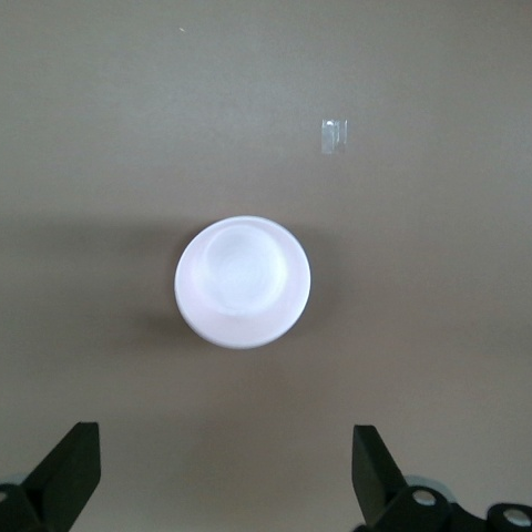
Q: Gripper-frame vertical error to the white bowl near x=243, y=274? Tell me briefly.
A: 1.5 inches up in the wrist view.
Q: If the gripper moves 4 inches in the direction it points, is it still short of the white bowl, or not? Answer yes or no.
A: Yes
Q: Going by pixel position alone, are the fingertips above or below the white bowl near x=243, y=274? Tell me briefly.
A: The fingertips appear below the white bowl near x=243, y=274 in the image.
